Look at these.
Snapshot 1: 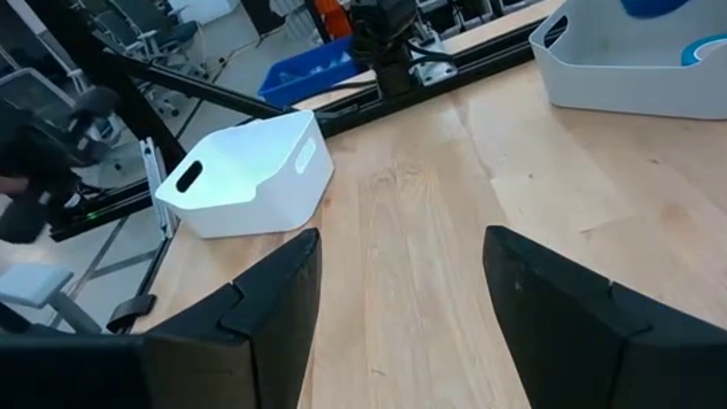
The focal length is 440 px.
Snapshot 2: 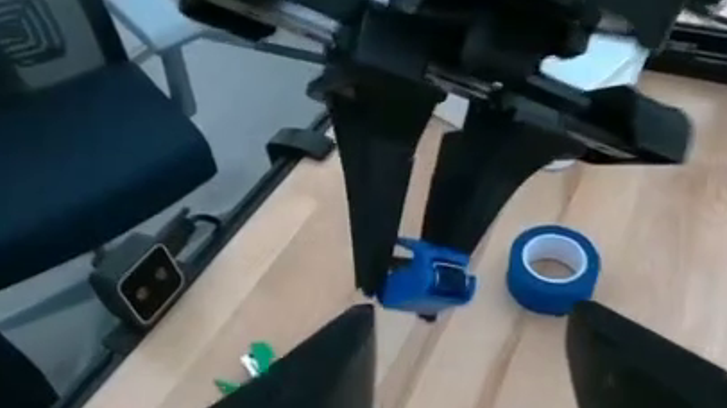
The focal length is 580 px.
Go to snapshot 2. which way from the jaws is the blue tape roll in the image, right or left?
Right.

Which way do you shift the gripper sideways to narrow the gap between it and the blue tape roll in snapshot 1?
Right.

